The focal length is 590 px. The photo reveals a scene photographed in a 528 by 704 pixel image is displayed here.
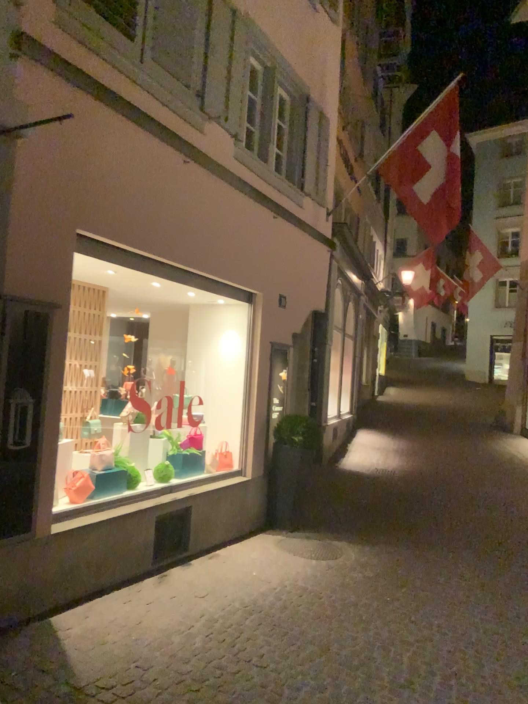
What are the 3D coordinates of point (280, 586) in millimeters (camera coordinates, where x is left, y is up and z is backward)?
(-148, -2028, -4934)

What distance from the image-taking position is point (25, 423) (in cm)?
377

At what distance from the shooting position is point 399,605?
15.9 ft

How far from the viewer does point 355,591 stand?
4988 mm

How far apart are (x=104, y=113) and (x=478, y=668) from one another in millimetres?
4833

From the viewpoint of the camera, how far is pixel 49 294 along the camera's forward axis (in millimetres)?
3934

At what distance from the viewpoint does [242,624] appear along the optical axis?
165 inches

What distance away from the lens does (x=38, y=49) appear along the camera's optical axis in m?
3.78

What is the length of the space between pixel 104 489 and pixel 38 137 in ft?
9.23

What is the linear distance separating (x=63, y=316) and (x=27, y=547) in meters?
1.53

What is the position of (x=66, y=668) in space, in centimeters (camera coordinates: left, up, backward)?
(110, -181, -329)

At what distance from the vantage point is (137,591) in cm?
453

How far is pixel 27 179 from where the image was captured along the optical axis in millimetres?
3771

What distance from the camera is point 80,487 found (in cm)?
472

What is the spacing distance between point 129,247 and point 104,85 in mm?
1206

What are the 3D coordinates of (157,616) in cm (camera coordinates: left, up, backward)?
(75, -192, -414)

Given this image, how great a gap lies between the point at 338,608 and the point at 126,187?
3722mm
